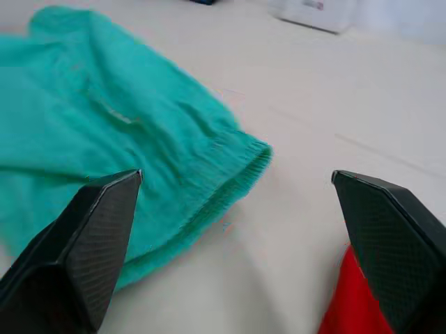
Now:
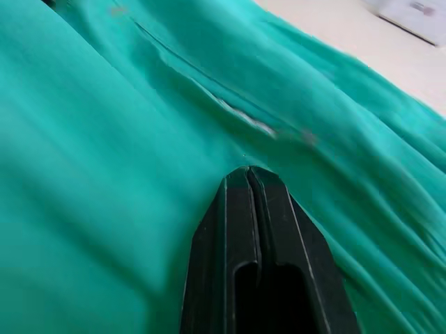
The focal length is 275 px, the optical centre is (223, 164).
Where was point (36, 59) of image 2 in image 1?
out of view
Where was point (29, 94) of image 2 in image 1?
out of view
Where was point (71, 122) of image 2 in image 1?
out of view
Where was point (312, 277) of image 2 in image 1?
on the gripper
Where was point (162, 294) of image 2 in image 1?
out of view
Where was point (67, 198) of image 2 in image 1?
out of view
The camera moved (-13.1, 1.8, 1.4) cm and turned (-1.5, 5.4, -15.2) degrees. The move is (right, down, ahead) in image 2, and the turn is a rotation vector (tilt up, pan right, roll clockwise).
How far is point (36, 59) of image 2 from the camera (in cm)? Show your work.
Same point in image 1: out of view, so can't triangulate
Estimated depth ≈ 8.7 cm
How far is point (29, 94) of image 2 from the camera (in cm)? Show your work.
Same point in image 1: out of view, so can't triangulate
Estimated depth ≈ 8.1 cm
